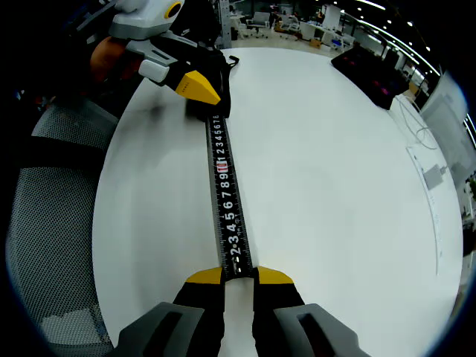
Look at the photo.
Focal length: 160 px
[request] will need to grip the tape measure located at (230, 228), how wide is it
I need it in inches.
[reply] around 0.9 in
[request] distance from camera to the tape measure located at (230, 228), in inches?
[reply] around 4.7 in
